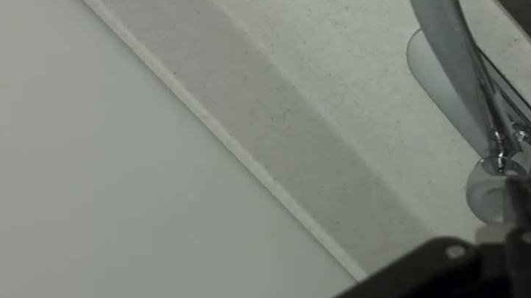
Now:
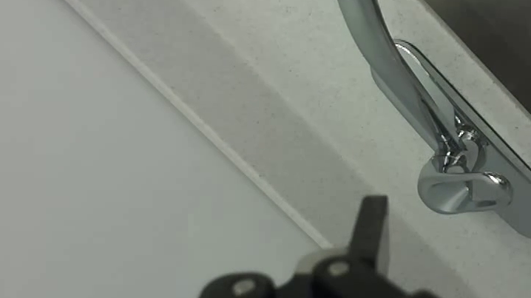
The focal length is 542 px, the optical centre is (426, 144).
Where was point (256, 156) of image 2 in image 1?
[271, 156]
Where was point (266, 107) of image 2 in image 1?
[282, 101]
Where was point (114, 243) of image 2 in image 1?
[98, 255]
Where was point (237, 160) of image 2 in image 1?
[248, 160]
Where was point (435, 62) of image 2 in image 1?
[484, 48]
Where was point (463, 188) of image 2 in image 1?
hidden
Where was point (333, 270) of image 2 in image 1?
on the gripper
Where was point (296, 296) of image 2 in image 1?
on the gripper
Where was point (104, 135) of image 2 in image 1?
[92, 125]
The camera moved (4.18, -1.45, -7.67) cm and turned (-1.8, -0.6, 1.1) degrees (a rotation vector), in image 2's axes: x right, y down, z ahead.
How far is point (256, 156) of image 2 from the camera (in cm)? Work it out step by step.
In image 1: (271, 156)
Lens distortion: small
Without the rotation = (271, 156) rotated by (1.8, 0.6, -1.1) degrees = (277, 142)
Parallax in x = 277 − 256 = 21 px
Pixels from centre = 277 − 426 = -149 px
Depth = (focal length × move right − pixels from centre × move ahead) ÷ parallax = (542 × 4.18 − (-149) × (-7.67)) ÷ 21 = (2265.56 − 1142.83) ÷ 21 = 1122.73 ÷ 21 = 53.5 cm
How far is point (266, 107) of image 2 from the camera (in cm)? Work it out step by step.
In image 1: (282, 101)
Lens distortion: small
Without the rotation = (282, 101) rotated by (1.8, 0.6, -1.1) degrees = (287, 87)
Parallax in x = 287 − 266 = 21 px
Pixels from centre = 287 − 426 = -139 px
Depth = (focal length × move right − pixels from centre × move ahead) ÷ parallax = (542 × 4.18 − (-139) × (-7.67)) ÷ 21 = (2265.56 − 1066.13) ÷ 21 = 1199.43 ÷ 21 = 57.1 cm
